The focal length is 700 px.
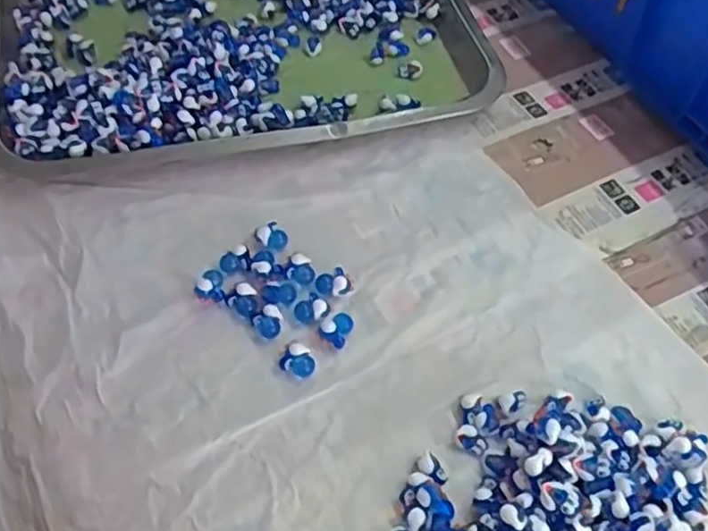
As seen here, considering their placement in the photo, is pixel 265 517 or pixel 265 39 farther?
pixel 265 39

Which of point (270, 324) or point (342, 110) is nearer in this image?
point (270, 324)

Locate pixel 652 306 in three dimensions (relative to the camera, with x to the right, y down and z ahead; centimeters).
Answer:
(17.8, 2.4, 42.5)

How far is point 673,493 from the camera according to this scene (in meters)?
0.344

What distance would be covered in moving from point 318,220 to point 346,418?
0.131 m

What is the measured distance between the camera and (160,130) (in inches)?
17.79

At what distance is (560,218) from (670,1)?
0.169 metres

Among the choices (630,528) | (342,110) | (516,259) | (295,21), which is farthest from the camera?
(295,21)

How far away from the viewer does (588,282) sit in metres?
0.427

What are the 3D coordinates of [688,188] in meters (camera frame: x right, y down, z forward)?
(0.224, -0.052, 0.473)

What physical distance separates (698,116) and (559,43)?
0.420ft

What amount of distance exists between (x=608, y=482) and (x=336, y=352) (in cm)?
15.0

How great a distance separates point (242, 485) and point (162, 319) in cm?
10.4

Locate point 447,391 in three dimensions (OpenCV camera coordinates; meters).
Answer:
(0.050, 0.068, 0.381)

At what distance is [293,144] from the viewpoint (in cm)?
45.8

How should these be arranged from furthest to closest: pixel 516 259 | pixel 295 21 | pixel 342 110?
pixel 295 21, pixel 342 110, pixel 516 259

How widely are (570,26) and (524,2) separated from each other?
0.045 meters

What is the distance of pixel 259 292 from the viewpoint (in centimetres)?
40.0

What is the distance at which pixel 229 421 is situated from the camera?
0.360 meters

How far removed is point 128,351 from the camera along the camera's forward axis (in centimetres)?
37.9

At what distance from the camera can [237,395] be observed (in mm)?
370

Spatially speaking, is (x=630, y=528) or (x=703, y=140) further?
(x=703, y=140)

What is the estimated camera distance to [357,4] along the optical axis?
54.5 centimetres
